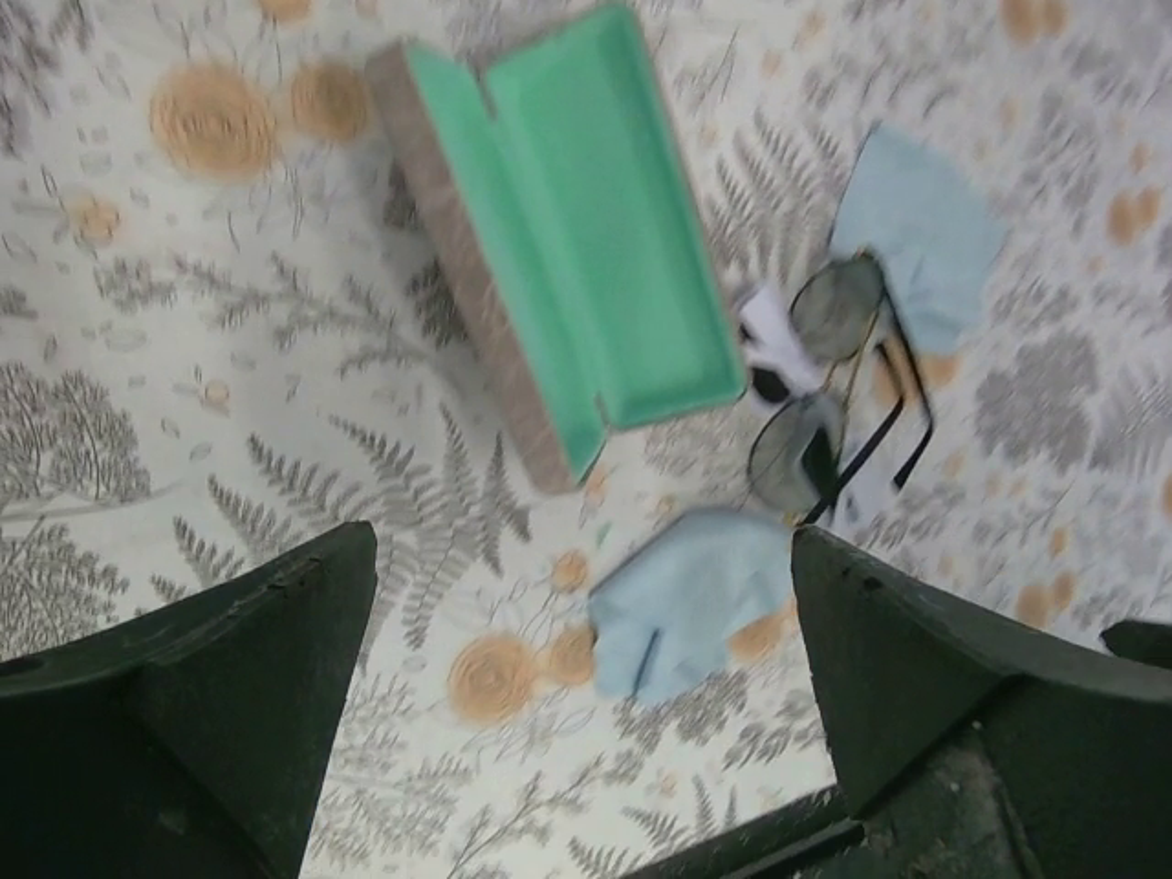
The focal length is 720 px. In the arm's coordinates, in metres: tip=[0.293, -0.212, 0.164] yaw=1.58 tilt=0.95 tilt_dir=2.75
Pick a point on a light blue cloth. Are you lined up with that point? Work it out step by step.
Light blue cloth: at (909, 209)
Where the gripper would land if lowered vertically: (393, 486)
Offset right in the image: about 0.299 m
Offset up in the image: about 0.158 m
Image right, in the arm's axes = (cos(yaw), sin(yaw)) = (cos(1.58), sin(1.58)) = (-0.009, 1.000)
Image up, in the arm's axes = (-sin(yaw), cos(yaw)) = (-1.000, -0.009)
Move = offset right * image right + offset up * image up = 0.299 * (-0.009, 1.000) + 0.158 * (-1.000, -0.009) = (-0.161, 0.298) m
New position = tip + move = (0.293, -0.212) + (-0.161, 0.298) = (0.132, 0.086) m
Length of the move = sqrt((-0.161)^2 + 0.298^2) = 0.339 m
Lined up (within 0.02 m)? 0.339 >= 0.02, so no
